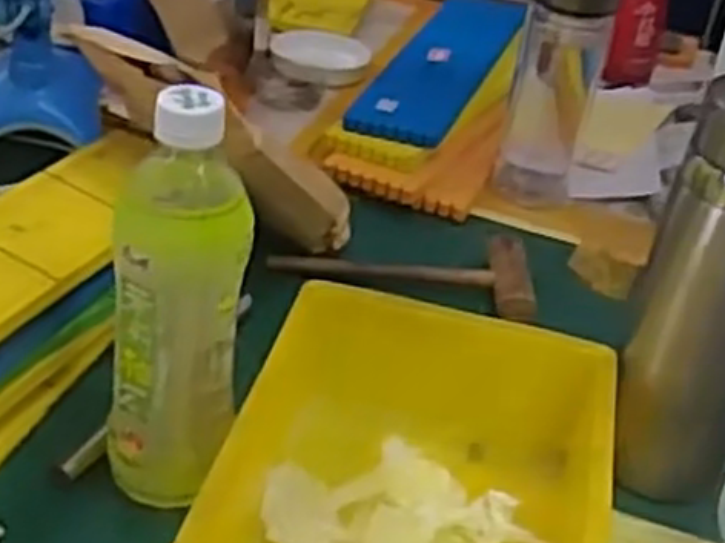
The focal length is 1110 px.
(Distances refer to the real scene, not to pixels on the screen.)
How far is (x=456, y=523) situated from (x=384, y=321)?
0.372 ft

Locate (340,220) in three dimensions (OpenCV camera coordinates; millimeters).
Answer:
(-16, -36, 771)

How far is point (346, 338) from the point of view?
1.971ft

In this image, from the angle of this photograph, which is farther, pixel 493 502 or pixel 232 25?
pixel 232 25

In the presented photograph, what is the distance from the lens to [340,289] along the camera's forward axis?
604mm

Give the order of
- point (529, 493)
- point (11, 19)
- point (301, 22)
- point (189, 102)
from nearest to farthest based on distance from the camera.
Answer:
1. point (189, 102)
2. point (529, 493)
3. point (11, 19)
4. point (301, 22)

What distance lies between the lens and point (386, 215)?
2.794 ft

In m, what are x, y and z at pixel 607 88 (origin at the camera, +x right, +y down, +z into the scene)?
(0.237, -0.178, 1.072)

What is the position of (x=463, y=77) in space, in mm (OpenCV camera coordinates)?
(87, -168, 955)

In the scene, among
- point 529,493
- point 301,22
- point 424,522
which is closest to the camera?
point 424,522

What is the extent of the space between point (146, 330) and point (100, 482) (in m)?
0.114

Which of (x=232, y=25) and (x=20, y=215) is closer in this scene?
(x=20, y=215)

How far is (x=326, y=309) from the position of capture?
59.8cm

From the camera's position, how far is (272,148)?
0.674 m

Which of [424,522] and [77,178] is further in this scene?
[77,178]

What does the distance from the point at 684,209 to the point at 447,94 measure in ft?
1.289

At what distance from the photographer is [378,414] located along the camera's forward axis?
60.6cm

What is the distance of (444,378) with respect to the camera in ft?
1.998

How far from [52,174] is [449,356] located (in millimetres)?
260

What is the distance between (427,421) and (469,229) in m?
0.269

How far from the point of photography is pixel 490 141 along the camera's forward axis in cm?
89.9

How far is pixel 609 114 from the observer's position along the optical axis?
1.058m

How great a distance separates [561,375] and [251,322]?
21.0 centimetres
